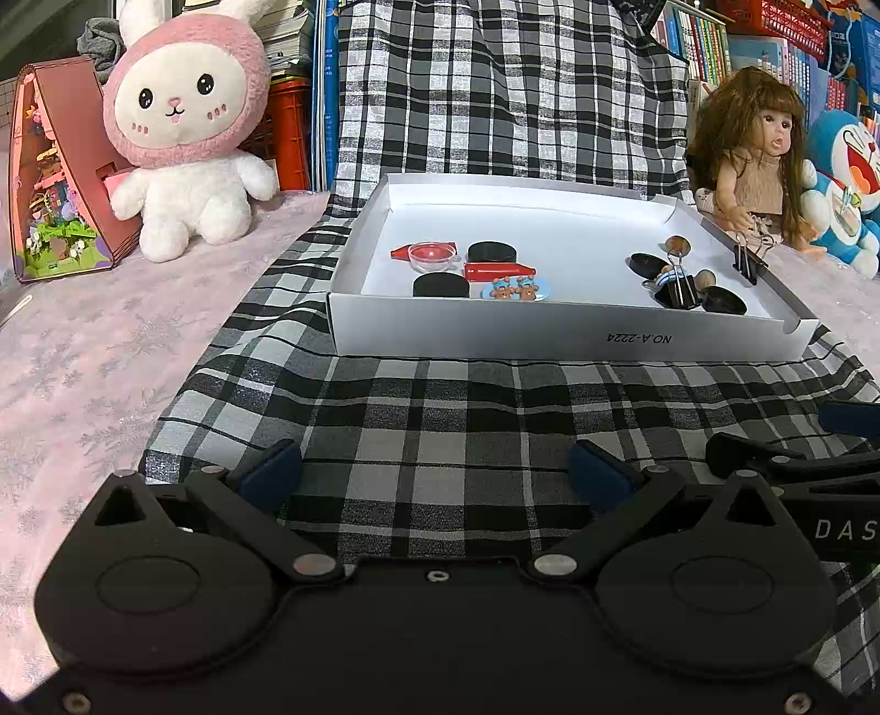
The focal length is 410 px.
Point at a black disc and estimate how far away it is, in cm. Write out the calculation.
Position in the image: (432, 284)
Endpoints: (413, 284), (469, 285)
Size in pixels = sqrt((469 - 413)**2 + (285 - 284)**2) = 56 px
Real size ~ 3.4 cm
Distance = focal length * real size / size in pixels = 410 * 3.4 / 56 = 24.9 cm
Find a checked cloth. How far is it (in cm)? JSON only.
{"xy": [426, 457], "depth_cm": 15.5}
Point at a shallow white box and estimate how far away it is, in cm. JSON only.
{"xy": [578, 234], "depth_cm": 32.8}
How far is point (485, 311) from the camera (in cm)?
18.3
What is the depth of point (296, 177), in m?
0.422
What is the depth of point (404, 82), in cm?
35.0
